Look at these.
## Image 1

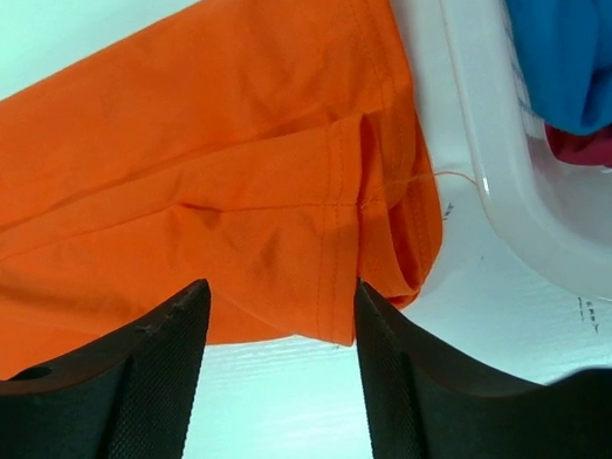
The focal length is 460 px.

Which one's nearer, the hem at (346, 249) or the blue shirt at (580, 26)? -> the blue shirt
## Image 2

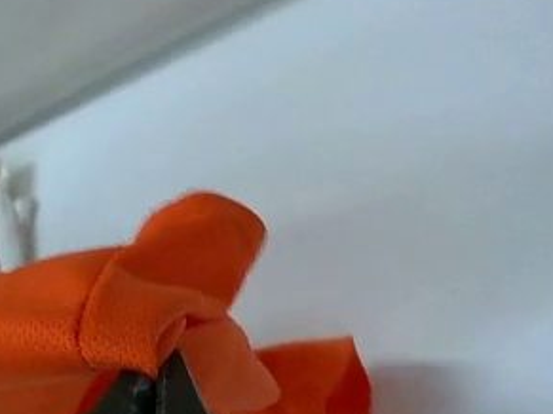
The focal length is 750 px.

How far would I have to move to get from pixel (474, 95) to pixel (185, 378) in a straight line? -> approximately 43.3 cm
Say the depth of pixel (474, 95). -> approximately 51.8 cm
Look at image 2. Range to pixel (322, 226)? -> approximately 54.9 cm
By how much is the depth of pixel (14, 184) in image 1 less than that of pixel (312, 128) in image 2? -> 30.2 cm
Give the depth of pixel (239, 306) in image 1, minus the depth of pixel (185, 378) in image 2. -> 10.6 cm
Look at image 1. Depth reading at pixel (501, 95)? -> approximately 12.0 cm
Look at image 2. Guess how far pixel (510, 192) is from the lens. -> approximately 47.6 cm
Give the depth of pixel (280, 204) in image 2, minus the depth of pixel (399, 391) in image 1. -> 49.9 cm
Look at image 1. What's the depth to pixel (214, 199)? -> approximately 24.1 cm
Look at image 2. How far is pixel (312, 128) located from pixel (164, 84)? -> approximately 20.3 cm
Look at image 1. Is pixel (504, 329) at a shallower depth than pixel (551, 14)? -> no
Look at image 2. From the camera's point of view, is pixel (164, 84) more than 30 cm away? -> yes
